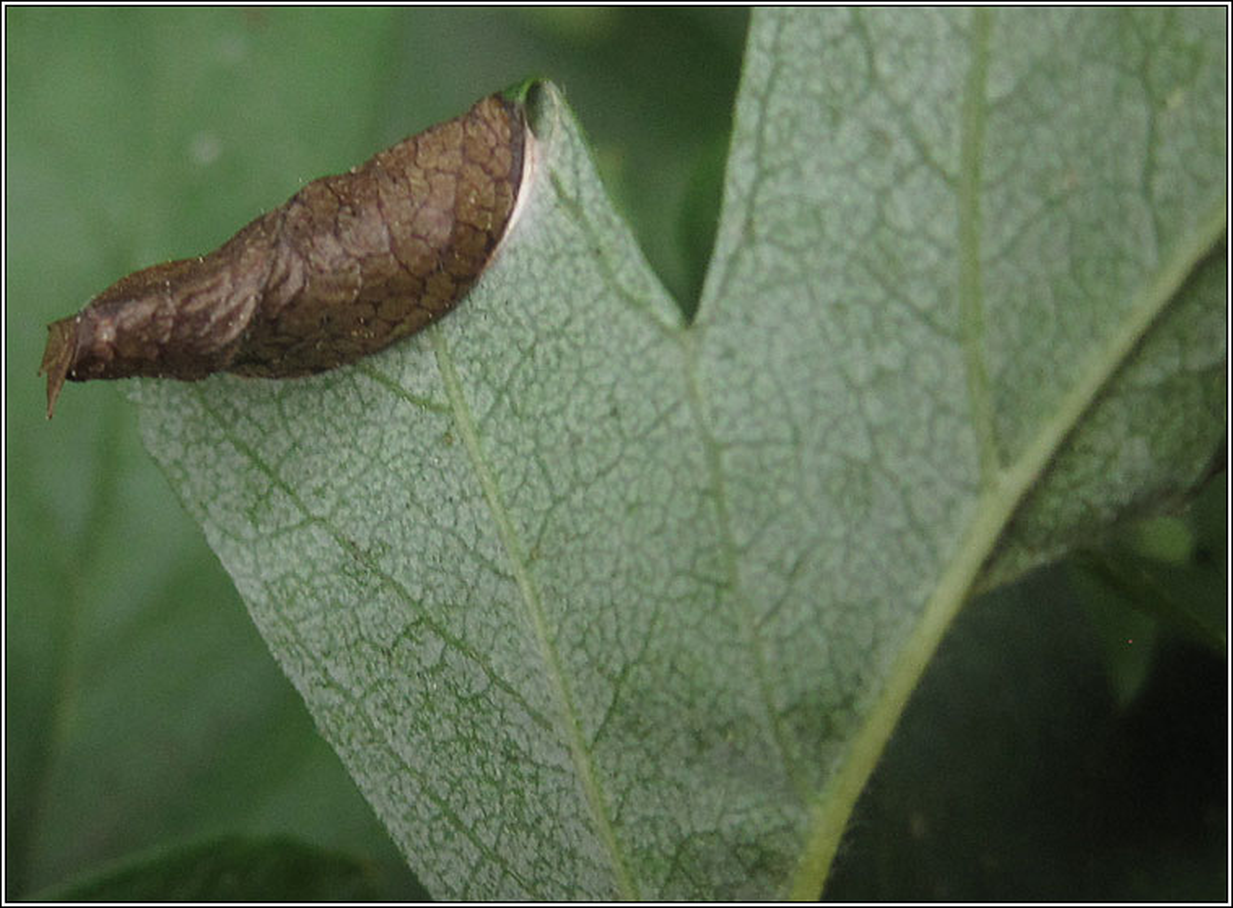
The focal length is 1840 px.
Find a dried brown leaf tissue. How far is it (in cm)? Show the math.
Position in the image: (318, 266)
Edges: (49, 388), (527, 163)
Apparent span = √((527 - 49)² + (388 - 163)²) = 528 px
Physical span ≈ 1.1 cm
Depth = focal length × physical span / apparent span = 1840 × 1.1 / 528 = 3.8 cm
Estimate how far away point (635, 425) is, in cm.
3.8
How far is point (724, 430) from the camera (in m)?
0.04
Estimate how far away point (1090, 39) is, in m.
0.04
